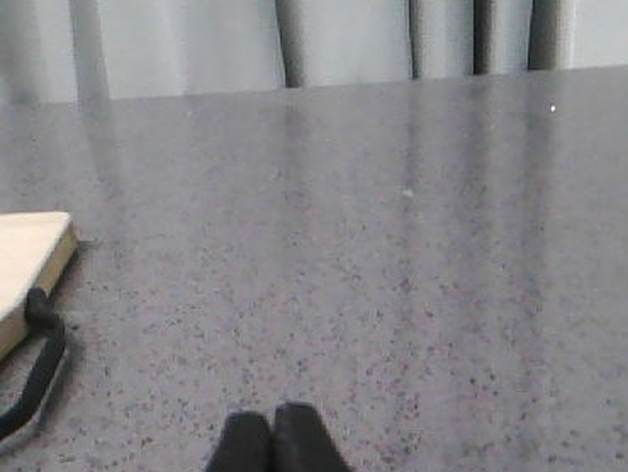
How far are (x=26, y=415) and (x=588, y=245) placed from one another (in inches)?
10.35

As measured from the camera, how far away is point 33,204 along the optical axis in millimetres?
492

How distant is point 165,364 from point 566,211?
0.760 feet

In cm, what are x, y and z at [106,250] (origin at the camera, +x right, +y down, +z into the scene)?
(-10.6, 0.7, 42.1)

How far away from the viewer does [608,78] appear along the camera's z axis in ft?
2.266

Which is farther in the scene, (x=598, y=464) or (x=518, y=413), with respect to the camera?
(x=518, y=413)

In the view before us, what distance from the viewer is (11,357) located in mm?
324

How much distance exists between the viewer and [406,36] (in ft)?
2.367

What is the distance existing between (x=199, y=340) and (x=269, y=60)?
0.438 metres

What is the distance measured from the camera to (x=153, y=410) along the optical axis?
287mm

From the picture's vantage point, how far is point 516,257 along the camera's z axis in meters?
0.390

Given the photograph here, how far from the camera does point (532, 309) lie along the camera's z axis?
343mm

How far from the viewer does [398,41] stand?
2.359 ft

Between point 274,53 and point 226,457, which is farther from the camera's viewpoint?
point 274,53

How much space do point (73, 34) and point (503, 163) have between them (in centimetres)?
41.4

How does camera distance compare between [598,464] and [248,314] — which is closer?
[598,464]

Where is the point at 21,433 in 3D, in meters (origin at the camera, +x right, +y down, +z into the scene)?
(-0.099, 0.067, 0.277)

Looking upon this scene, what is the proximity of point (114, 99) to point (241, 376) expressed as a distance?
51.1 cm

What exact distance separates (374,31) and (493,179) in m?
0.271

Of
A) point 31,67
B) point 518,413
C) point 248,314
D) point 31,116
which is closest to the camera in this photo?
point 518,413

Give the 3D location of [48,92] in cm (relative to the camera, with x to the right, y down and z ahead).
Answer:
(-23.9, -12.9, 74.2)

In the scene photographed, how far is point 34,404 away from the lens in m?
0.278

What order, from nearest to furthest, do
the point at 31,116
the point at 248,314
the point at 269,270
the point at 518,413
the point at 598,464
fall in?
1. the point at 598,464
2. the point at 518,413
3. the point at 248,314
4. the point at 269,270
5. the point at 31,116
